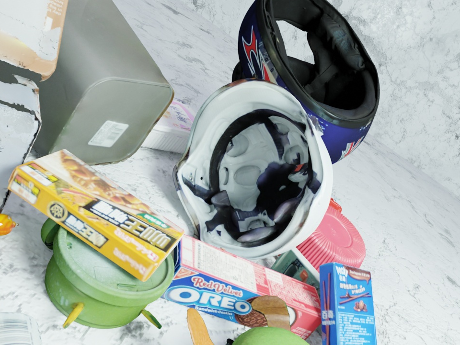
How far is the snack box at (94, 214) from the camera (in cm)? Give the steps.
Edges: (21, 164), (163, 261)
Actual size ≈ 16.7 cm
Apparent size = √((163 − 21)² + (261 − 164)²) = 172 px
Focal length ≈ 440 px
Distance from the camera = focal length × actual size ÷ apparent size = 440 × 16.7 ÷ 172 = 42.7 cm
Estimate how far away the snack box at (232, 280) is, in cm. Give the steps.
Edges: (174, 267), (320, 316)
Actual size ≈ 18.6 cm
Apparent size = √((320 − 174)² + (316 − 267)²) = 154 px
Distance from the camera = focal length × actual size ÷ apparent size = 440 × 18.6 ÷ 154 = 53.1 cm
